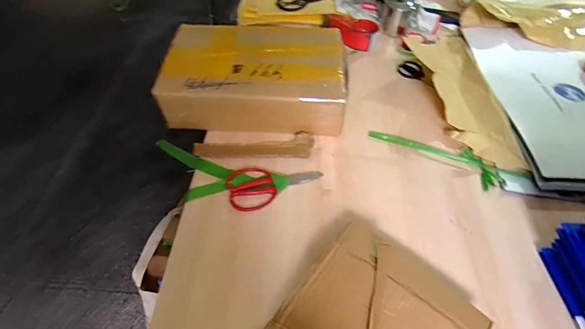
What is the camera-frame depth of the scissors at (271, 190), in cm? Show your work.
Edges: (228, 196), (322, 175)
True span across the view ≈ 19.1 cm
Span in the image = √((322 - 228)² + (196 - 175)²) = 96 px
Focal length ≈ 360 px
Depth = focal length × true span / span in the image = 360 × 19.1 / 96 = 71.6 cm
